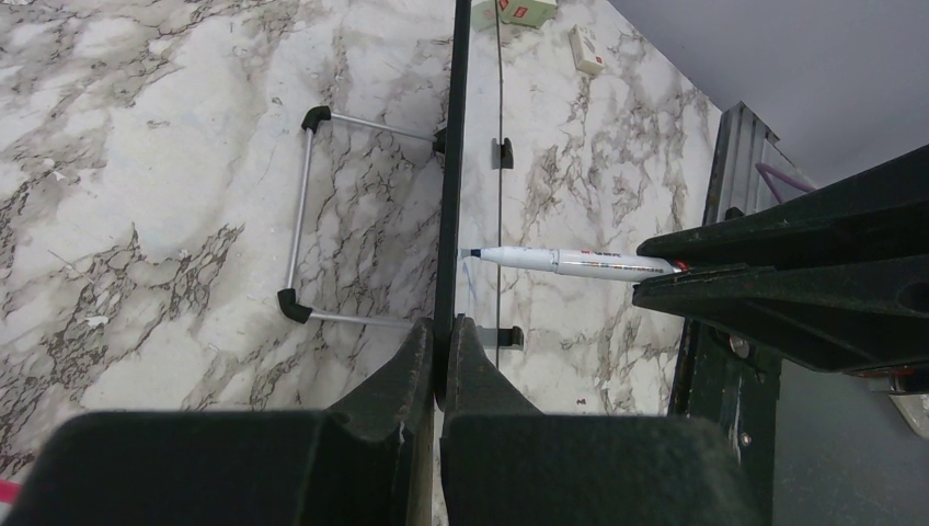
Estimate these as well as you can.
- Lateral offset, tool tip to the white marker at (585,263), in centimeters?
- Right by 5.1 cm.
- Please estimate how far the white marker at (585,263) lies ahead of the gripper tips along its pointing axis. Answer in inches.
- Approximately 1.3 in.
